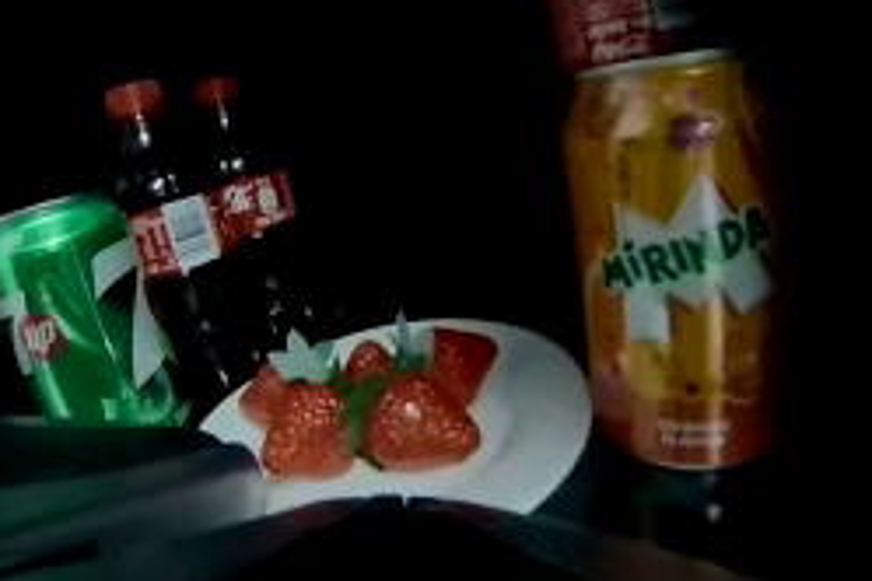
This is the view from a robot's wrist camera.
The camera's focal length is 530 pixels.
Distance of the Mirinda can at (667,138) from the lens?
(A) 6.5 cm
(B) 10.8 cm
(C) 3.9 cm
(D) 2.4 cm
B
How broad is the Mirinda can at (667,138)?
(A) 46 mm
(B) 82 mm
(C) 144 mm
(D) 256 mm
A
